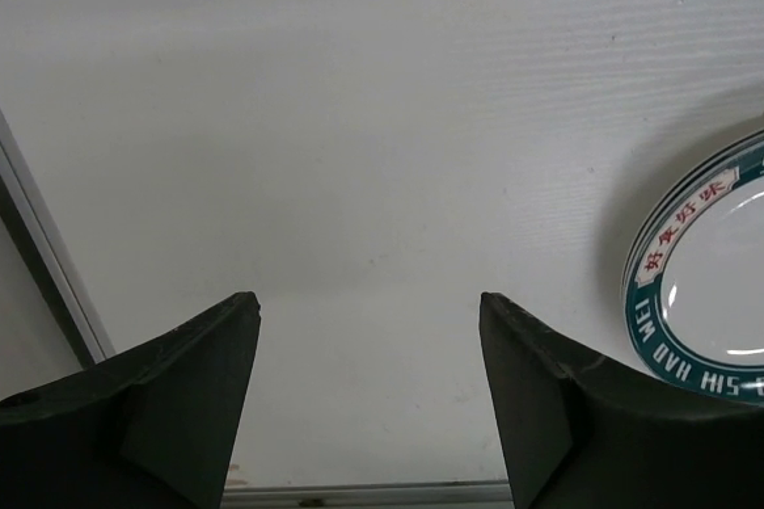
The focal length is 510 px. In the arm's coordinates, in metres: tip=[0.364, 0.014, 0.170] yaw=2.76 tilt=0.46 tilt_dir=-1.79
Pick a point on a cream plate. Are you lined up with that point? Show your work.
Cream plate: pixel (712, 282)
Where the gripper would land: (395, 159)
Gap right in the image ≈ 0.189 m
Gap up in the image ≈ -0.070 m
Image right, in the arm's axes = (cos(yaw), sin(yaw)) = (cos(2.76), sin(2.76)) = (-0.928, 0.372)
Image up, in the arm's axes = (-sin(yaw), cos(yaw)) = (-0.372, -0.928)
Move = gap right × image right + gap up × image up = 0.189 × (-0.928, 0.372) + (-0.070) × (-0.372, -0.928) = (-0.149, 0.135) m
Target = tip + move = (0.364, 0.014) + (-0.149, 0.135) = (0.215, 0.149) m
Length of the move = √((-0.149)² + 0.135²) = 0.201 m
Lined up (within 0.02 m)? 0.201 ≥ 0.02, so no
